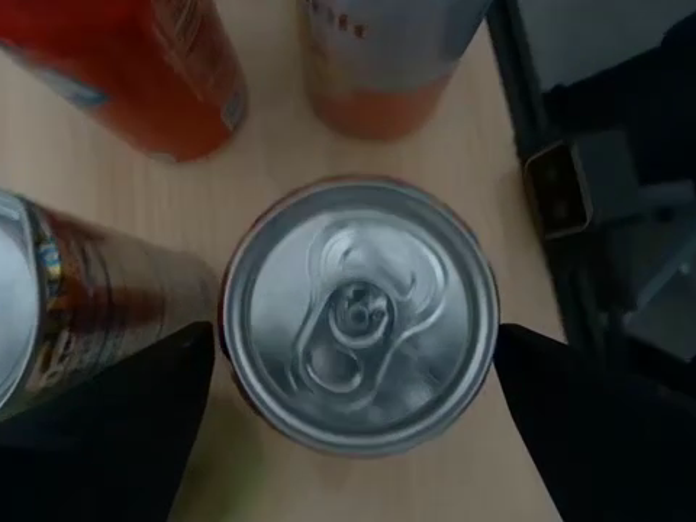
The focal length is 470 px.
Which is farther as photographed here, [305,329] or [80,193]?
[80,193]

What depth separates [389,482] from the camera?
0.213 metres

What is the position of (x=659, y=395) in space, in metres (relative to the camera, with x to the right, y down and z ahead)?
(0.047, 0.020, 0.074)

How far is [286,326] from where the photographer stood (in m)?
0.096

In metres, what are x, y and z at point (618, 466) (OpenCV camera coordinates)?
(0.040, 0.031, 0.072)

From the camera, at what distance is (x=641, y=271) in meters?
0.237

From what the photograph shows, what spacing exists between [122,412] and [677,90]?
0.321 meters

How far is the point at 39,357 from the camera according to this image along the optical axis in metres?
0.082

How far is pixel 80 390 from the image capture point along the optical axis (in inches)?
2.68

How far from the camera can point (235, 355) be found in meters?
0.096

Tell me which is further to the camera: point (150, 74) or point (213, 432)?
point (213, 432)

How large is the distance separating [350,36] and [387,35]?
1.1 cm

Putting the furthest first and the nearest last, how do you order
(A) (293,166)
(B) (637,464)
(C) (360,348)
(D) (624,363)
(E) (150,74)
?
(D) (624,363), (A) (293,166), (E) (150,74), (C) (360,348), (B) (637,464)

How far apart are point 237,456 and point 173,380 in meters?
0.151

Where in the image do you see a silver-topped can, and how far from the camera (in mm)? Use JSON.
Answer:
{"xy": [360, 313], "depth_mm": 97}

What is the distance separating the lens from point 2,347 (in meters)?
0.082

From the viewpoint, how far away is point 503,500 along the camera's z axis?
21.4cm

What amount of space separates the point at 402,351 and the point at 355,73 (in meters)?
0.102
